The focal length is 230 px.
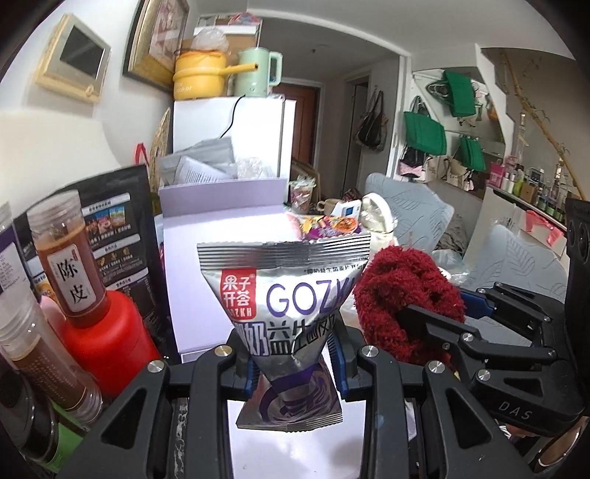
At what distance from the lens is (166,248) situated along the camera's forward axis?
1.011 ft

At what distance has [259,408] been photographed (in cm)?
9.1

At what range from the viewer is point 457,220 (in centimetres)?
169.1

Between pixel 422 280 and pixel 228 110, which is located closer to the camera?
pixel 422 280

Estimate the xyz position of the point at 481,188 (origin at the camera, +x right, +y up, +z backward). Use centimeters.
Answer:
(209.1, 68.3, -180.6)

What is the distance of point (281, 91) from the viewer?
3064 mm

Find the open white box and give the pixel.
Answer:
(221, 235)

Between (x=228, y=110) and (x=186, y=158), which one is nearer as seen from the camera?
(x=186, y=158)

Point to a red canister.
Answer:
(107,338)

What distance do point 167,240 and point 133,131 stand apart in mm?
511

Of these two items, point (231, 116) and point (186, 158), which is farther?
point (231, 116)

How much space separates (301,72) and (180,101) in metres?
2.79

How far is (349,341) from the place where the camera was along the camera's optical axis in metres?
0.09

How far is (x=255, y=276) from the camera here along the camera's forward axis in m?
0.08

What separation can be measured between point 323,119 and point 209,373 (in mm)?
3888

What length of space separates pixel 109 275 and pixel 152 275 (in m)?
0.07

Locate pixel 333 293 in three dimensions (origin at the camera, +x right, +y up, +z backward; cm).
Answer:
(1.4, -1.6, -8.0)

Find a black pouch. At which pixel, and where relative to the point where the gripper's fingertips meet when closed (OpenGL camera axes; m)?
(122, 228), offset (-0.214, 0.060, -0.093)

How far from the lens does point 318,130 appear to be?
336.5 cm

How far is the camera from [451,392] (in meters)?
0.05

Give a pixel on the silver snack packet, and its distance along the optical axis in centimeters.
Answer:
[291, 294], 7.8 centimeters
